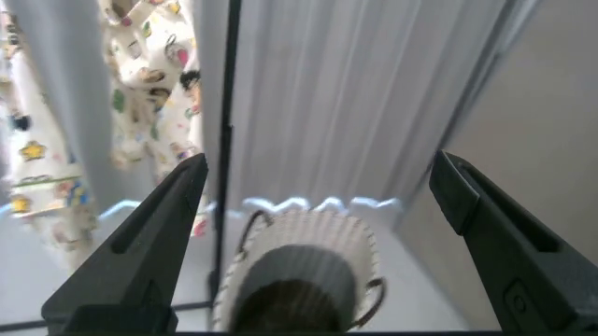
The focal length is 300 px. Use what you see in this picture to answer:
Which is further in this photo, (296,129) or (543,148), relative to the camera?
(296,129)

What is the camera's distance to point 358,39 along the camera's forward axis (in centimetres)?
120.1

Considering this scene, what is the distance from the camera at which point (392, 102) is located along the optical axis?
142.1cm

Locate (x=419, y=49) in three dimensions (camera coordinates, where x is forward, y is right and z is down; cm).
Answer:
(130.4, 53.3, -51.4)

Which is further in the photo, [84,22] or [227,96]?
[84,22]

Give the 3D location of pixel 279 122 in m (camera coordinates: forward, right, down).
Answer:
(1.301, -0.070, -0.195)

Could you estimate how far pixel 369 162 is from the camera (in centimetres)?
160.3

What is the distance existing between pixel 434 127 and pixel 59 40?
62.92 inches

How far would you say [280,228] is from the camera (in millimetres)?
900

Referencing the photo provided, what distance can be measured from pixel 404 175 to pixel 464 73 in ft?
2.064

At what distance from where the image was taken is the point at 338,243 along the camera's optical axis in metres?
0.993

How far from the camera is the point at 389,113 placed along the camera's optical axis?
1452mm

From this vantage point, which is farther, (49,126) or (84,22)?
(84,22)

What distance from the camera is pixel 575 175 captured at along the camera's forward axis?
928mm

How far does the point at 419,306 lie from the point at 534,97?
90.7 centimetres

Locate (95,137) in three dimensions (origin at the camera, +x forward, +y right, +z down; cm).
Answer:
(115.6, -77.1, -11.8)

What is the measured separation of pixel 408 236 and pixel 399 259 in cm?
17.6

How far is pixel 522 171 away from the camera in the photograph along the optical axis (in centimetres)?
106.9

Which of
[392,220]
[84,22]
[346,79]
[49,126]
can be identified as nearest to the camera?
[49,126]

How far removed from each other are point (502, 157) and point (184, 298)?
1277 millimetres

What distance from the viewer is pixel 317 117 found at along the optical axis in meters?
1.349

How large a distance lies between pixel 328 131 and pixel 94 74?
0.937m

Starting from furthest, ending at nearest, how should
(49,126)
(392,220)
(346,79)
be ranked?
(392,220), (346,79), (49,126)
